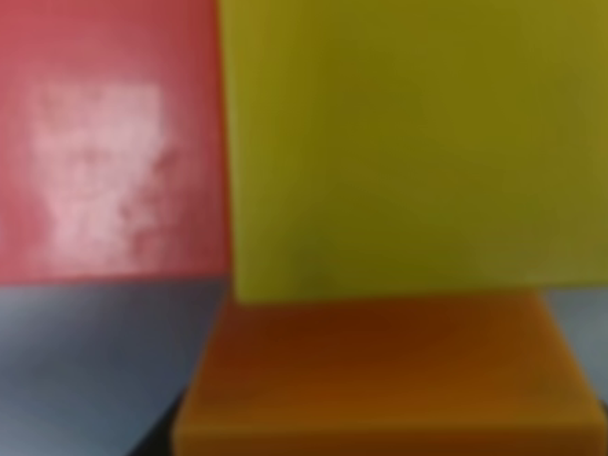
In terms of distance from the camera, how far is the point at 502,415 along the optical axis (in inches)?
3.35

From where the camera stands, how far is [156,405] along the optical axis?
119 mm

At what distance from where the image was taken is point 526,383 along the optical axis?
89mm

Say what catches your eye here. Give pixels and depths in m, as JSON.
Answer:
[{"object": "matte red cube", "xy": [51, 78], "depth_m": 0.086}, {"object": "matte yellow cube", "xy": [450, 78], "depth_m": 0.076}, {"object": "matte orange cube", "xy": [391, 420], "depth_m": 0.085}]

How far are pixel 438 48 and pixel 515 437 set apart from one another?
0.04 m

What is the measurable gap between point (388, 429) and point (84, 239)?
0.04 meters

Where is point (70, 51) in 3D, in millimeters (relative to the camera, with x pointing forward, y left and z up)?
(85, 24, 18)

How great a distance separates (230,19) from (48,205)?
0.093 feet

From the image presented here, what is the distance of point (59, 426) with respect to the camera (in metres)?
0.11

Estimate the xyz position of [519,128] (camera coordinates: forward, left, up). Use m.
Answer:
(0.077, -0.020, 0.009)

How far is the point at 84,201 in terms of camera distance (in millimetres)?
87

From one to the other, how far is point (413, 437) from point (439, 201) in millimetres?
25

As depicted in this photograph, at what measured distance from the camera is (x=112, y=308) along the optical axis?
0.12 meters

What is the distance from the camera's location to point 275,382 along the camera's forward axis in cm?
9.1

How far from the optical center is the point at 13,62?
86 millimetres
